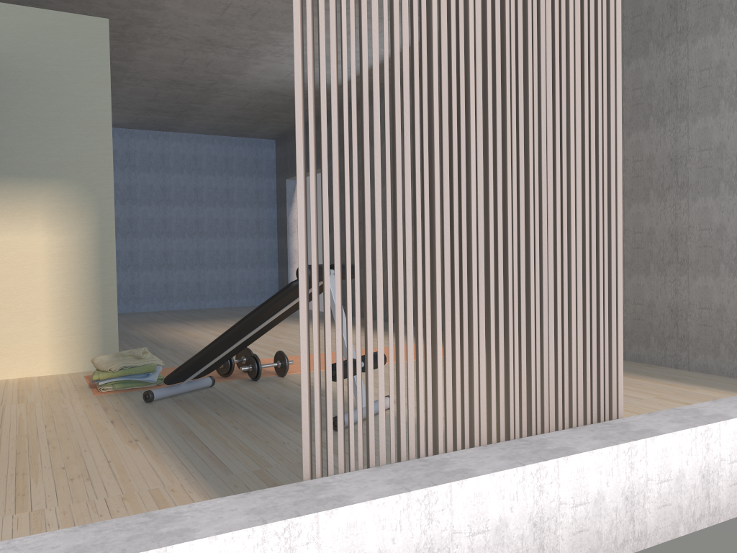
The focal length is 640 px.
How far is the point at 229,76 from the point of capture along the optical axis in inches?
274

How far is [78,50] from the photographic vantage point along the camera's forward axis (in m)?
4.47

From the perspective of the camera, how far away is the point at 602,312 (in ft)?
6.50

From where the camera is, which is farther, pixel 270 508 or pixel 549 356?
pixel 549 356

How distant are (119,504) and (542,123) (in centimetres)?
177

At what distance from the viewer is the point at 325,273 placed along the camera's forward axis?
60.3 inches

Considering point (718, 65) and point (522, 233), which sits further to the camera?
point (718, 65)

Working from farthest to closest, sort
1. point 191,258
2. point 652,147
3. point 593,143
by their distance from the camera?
point 191,258, point 652,147, point 593,143

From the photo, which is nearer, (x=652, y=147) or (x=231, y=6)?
(x=652, y=147)

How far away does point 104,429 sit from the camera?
297 centimetres

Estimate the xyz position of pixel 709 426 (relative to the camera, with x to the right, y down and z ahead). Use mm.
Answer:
(1022, 450, 1915)

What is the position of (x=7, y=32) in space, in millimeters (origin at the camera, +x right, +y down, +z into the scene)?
(-2412, -1628, 4266)

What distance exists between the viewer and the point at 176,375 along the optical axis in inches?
137

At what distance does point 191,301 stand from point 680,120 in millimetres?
7780

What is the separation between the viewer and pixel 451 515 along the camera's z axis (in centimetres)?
146

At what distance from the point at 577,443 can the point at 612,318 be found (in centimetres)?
46

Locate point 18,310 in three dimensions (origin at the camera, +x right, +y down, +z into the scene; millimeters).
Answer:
(-2374, 232, 4327)

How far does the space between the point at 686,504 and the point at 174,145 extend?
937cm

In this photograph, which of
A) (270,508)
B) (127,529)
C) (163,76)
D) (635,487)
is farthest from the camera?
(163,76)

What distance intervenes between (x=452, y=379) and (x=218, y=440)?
1386 millimetres

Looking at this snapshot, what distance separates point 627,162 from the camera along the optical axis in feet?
14.9

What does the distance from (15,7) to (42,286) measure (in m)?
1.88

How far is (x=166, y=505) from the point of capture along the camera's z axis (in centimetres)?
204
